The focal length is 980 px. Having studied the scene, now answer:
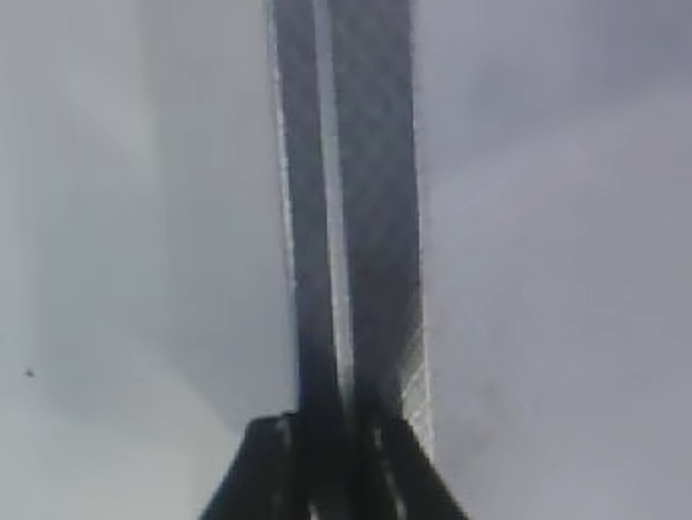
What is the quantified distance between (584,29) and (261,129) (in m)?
0.038

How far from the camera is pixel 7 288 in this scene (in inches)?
4.59

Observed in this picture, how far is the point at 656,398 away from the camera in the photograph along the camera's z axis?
121mm

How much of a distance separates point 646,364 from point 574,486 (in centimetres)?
1.8

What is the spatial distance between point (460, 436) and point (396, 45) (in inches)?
1.89

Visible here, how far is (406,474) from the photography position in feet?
0.332

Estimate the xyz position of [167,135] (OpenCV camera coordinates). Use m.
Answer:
(-0.021, -0.015, 0.114)

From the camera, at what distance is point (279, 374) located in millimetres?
122

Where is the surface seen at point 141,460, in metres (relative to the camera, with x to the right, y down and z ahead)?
(-0.025, 0.025, 0.123)

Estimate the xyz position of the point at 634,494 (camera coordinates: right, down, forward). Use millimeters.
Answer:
(35, 29, 124)

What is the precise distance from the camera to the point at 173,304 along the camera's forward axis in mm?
118

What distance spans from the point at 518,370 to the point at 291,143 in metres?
0.038

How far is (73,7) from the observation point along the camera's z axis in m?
0.109

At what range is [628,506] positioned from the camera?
124mm

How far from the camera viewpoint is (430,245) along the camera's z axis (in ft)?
0.384

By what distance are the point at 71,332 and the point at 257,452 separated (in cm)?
3.0

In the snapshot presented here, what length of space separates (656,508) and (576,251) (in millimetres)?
35

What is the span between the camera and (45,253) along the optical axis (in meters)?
0.116
